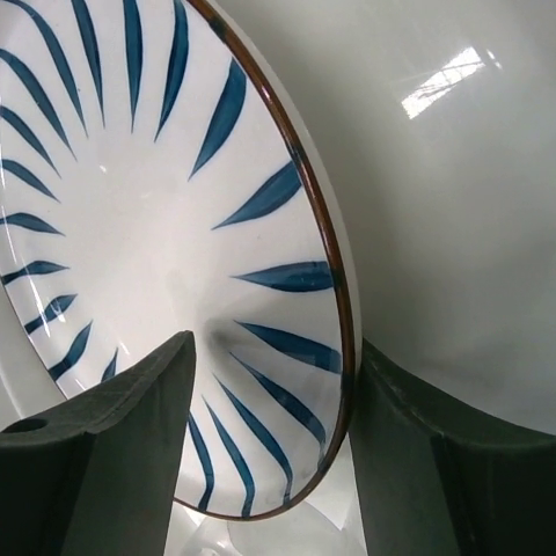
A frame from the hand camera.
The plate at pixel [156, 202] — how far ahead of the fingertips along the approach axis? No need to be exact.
Roughly 4 centimeters.

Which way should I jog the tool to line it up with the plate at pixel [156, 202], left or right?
Going by the photo, left.

